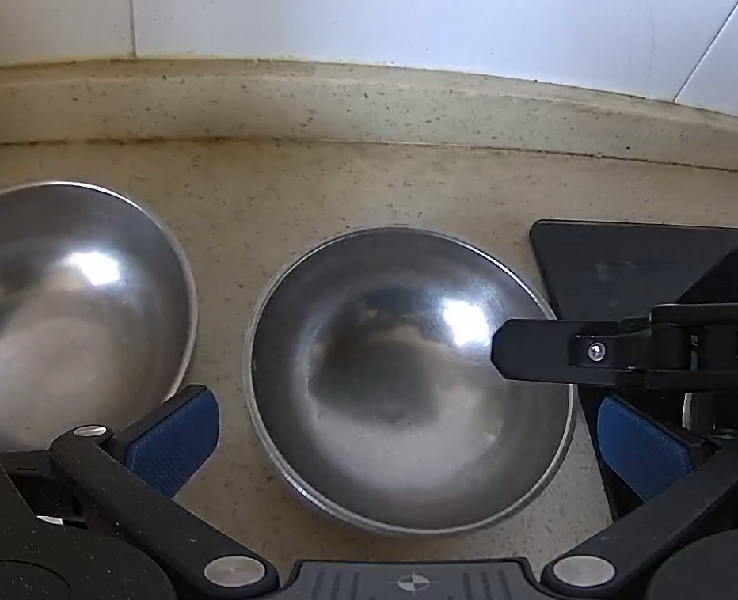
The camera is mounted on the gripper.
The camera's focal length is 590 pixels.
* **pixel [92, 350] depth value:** 20.2 cm
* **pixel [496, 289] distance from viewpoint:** 21.8 cm
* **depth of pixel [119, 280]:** 20.1 cm
